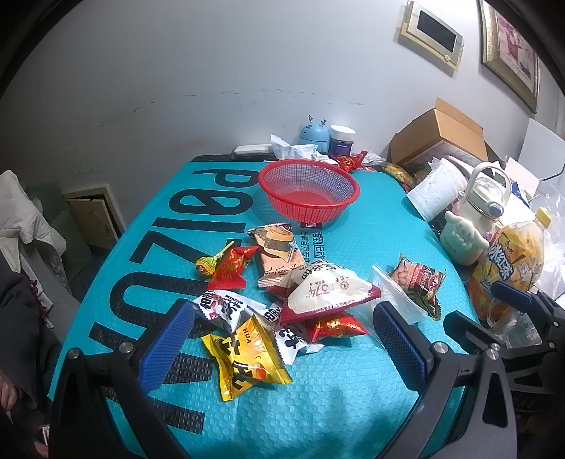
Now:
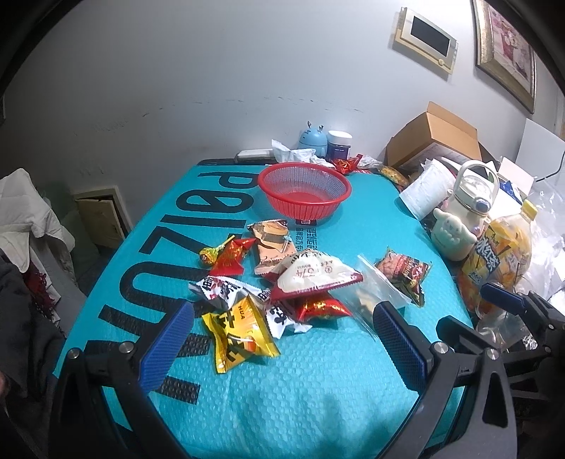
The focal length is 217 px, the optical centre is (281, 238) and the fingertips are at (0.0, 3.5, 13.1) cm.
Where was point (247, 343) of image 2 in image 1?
[255, 370]
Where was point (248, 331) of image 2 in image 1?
[256, 357]
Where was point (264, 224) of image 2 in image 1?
[266, 229]
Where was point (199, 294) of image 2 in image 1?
[197, 312]
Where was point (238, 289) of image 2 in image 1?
[242, 307]
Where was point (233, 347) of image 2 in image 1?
[240, 375]
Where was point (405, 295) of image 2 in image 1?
[421, 307]
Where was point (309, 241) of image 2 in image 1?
[316, 247]
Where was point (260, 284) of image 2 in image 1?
[264, 299]
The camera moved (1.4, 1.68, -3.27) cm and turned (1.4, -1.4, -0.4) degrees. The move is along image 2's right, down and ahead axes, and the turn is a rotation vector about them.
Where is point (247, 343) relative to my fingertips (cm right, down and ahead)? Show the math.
Match in image 1: (255, 370)
Lens distortion: too large to triangulate
Depth ≈ 19.2 cm
Right of the camera ≈ -3.3 cm
Down from the camera ≈ 10.1 cm
From the fingertips = (right, down, depth) − fingertips = (-3.3, 10.1, 19.2) − (0.0, 3.5, 13.1) = (-3.3, 6.6, 6.1) cm
If I closed now, would that point be between the fingertips? no
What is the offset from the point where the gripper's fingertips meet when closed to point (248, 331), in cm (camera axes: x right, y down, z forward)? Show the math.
Match in image 1: (256, 357)
Lens distortion: too large to triangulate
Depth ≈ 20.2 cm
Right of the camera ≈ -3.3 cm
Down from the camera ≈ 9.3 cm
From the fingertips = (right, down, depth) − fingertips = (-3.3, 9.3, 20.2) − (0.0, 3.5, 13.1) = (-3.3, 5.8, 7.1) cm
If I closed now, would that point be between the fingertips? no
